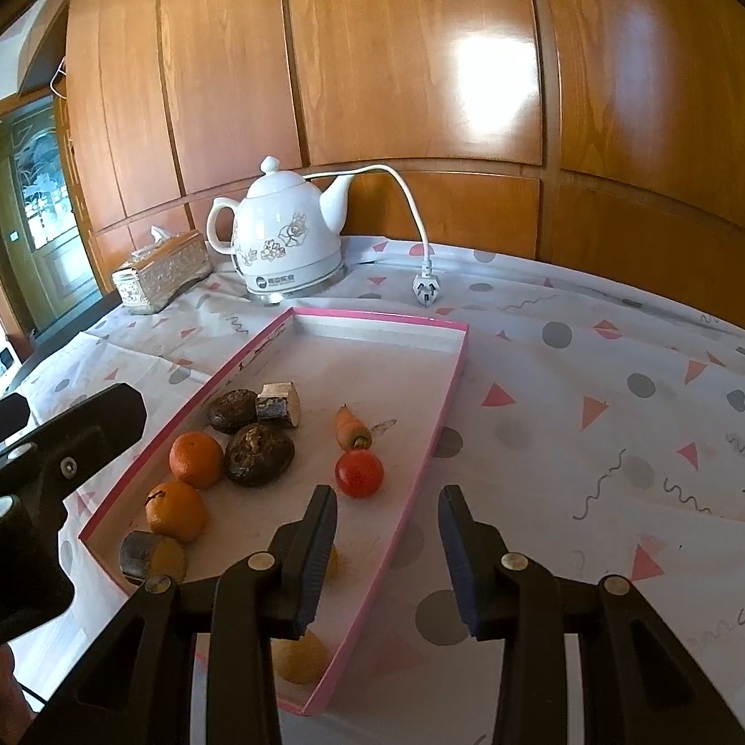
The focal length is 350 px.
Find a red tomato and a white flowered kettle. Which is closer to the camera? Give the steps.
Red tomato: pixel (360, 471), depth ≈ 19.8 cm
White flowered kettle: pixel (284, 247), depth ≈ 40.0 cm
Compare the depths: 19.8 < 40.0
Answer: red tomato
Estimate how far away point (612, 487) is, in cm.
20.0
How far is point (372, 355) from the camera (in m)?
0.32
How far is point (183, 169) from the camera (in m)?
0.57
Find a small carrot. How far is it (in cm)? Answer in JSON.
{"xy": [354, 435], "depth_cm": 22.0}
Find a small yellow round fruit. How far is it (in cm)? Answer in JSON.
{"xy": [303, 661], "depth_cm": 12.6}
